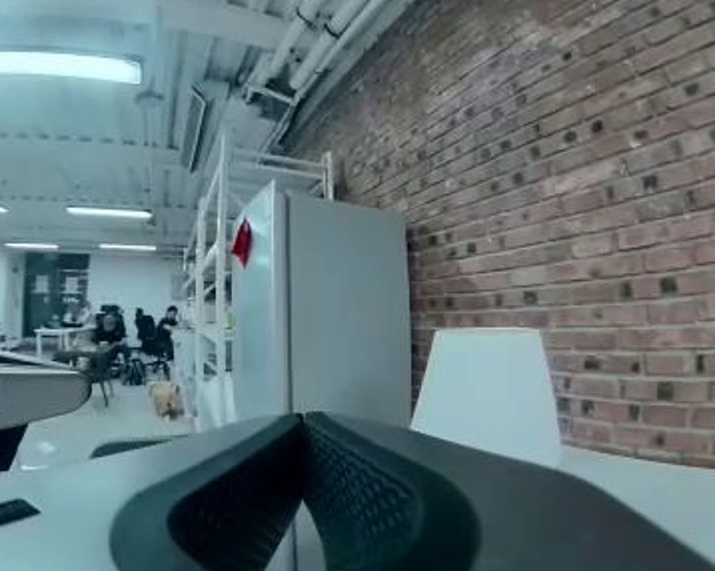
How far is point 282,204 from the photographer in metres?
0.853

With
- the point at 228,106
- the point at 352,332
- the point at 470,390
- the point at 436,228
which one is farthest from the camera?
the point at 228,106

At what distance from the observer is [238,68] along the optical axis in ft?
5.935

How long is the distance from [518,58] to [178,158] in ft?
10.619

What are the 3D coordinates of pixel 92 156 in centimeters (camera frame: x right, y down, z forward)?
(-272.8, -133.9, 226.2)

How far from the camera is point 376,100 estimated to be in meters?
1.396

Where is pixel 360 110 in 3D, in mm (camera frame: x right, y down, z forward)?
(37, -952, 1507)

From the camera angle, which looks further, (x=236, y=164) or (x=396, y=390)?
(x=236, y=164)

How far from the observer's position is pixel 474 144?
0.971m

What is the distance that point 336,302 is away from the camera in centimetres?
94.2

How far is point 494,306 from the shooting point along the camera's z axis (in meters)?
0.936

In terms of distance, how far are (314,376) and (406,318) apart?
41.6 cm

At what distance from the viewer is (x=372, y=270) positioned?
1.039 m

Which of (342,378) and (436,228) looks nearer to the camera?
(342,378)

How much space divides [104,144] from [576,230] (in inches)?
148.62

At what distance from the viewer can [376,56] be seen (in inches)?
54.32

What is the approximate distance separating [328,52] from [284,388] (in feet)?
5.393

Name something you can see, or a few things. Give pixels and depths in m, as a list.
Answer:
- lamp (484, 390): 0.336 m
